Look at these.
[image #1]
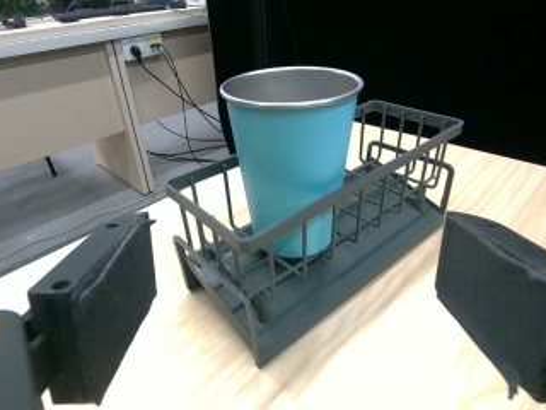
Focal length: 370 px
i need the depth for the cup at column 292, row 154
approx. 8.2 inches
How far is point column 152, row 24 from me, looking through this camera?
approx. 57.8 inches
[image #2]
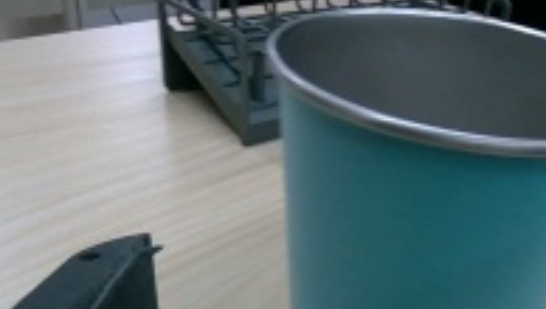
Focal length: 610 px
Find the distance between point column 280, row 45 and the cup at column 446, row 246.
approx. 2.4 inches
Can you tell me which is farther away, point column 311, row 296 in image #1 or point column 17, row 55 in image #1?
point column 17, row 55 in image #1
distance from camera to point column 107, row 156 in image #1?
approx. 75.1 inches
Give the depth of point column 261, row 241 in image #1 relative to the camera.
approx. 7.6 inches
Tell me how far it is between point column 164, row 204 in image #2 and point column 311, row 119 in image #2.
approx. 7.0 inches
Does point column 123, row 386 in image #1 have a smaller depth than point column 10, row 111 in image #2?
yes
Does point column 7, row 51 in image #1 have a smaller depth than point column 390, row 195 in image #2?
no
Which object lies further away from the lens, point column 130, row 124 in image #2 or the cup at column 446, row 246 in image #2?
point column 130, row 124 in image #2
